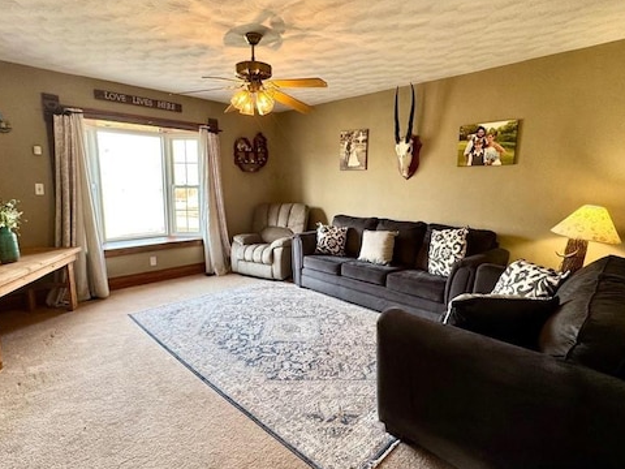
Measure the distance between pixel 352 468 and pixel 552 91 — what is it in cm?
348

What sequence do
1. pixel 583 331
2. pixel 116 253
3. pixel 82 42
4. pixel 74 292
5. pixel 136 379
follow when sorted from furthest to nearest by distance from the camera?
pixel 116 253
pixel 74 292
pixel 82 42
pixel 136 379
pixel 583 331

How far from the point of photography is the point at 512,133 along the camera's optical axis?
3447 mm

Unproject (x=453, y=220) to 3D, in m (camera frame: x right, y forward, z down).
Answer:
(1.57, 3.92, -0.15)

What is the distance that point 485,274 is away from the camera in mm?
2721

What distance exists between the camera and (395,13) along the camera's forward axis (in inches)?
91.1

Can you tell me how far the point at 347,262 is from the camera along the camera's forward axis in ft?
12.4

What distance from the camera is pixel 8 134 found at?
10.0 ft

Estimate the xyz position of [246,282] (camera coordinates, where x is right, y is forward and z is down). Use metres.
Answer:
(-0.91, 4.46, 0.65)

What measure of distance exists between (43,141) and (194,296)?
7.49ft

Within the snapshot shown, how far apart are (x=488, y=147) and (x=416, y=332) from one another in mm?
2792

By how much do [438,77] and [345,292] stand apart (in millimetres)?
2556

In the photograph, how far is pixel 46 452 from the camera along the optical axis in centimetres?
153

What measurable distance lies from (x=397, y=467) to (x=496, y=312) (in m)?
0.86

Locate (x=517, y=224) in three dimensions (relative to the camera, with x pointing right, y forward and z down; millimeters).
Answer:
(2016, 3514, -91)

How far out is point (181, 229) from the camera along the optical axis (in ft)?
15.9

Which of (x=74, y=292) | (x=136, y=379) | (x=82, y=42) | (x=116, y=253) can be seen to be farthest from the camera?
(x=116, y=253)

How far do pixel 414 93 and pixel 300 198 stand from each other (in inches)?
88.5

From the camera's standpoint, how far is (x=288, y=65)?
3.29m

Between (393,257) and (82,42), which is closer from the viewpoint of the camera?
(82,42)

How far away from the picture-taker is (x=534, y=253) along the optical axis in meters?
3.46

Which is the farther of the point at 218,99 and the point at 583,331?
the point at 218,99

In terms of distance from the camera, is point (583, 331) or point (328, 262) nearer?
point (583, 331)
